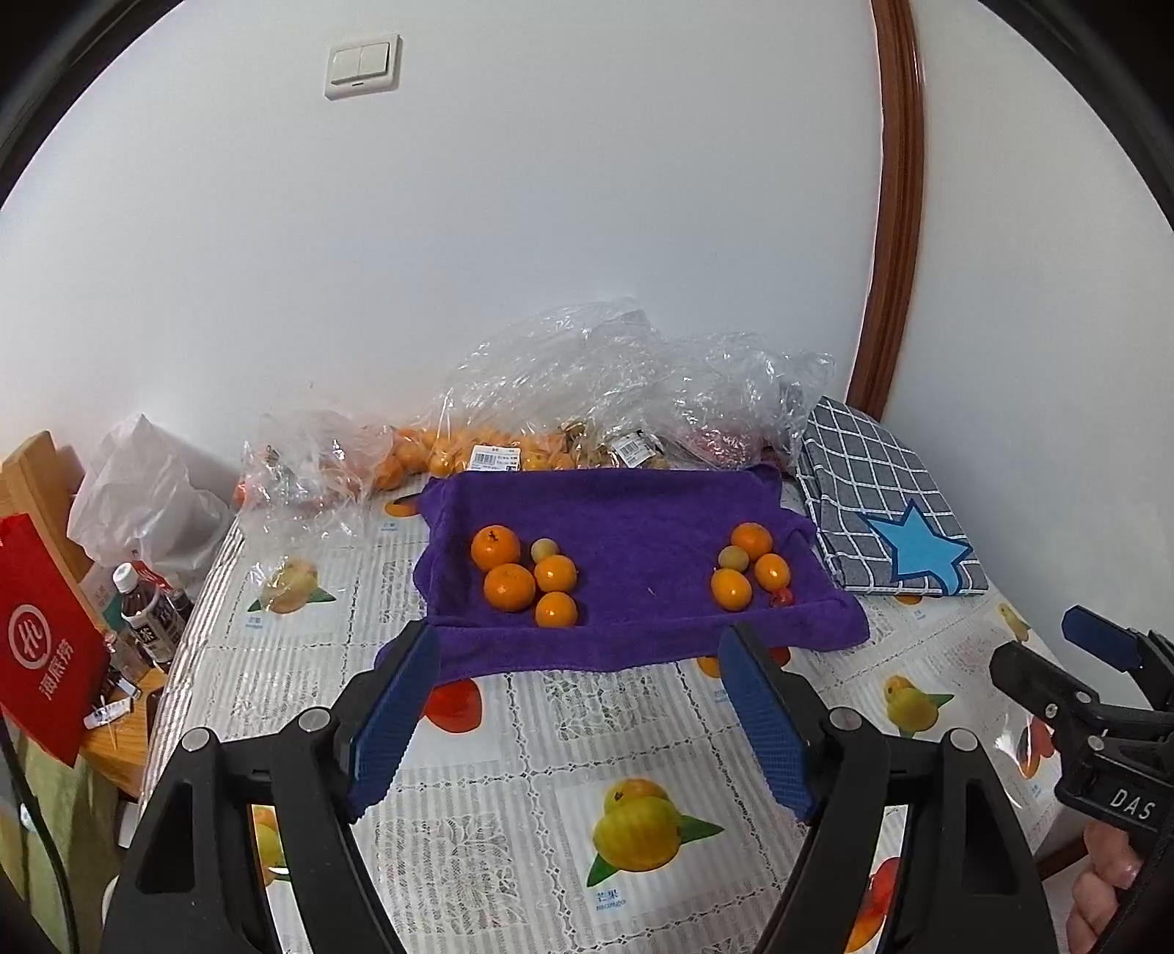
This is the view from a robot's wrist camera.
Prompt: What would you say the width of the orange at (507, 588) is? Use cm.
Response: Around 4.0 cm.

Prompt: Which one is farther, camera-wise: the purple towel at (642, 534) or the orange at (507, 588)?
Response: The purple towel.

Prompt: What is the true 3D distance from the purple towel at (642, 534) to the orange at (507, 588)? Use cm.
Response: Around 15.7 cm.

